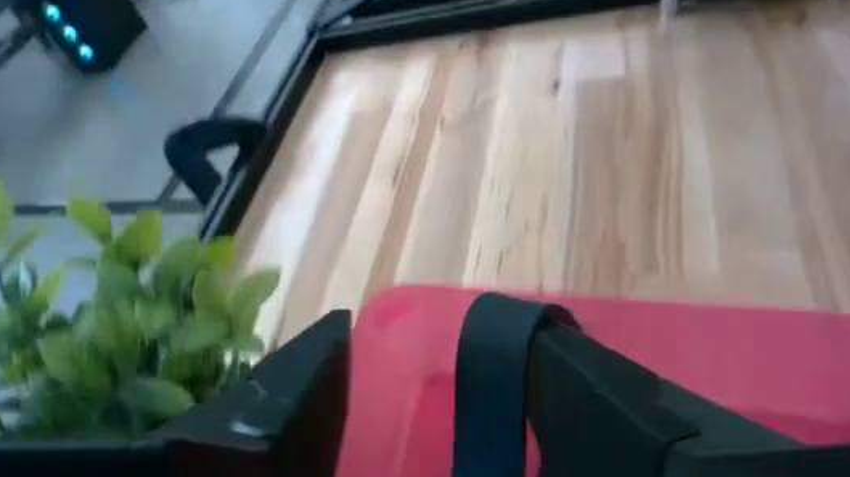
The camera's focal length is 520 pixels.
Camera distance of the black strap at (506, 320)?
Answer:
Depth: 10.6 centimetres.
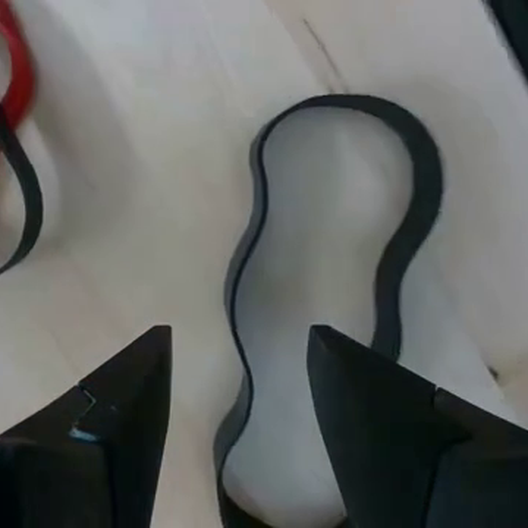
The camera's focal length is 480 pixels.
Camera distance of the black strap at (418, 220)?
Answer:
Depth: 14.1 centimetres.
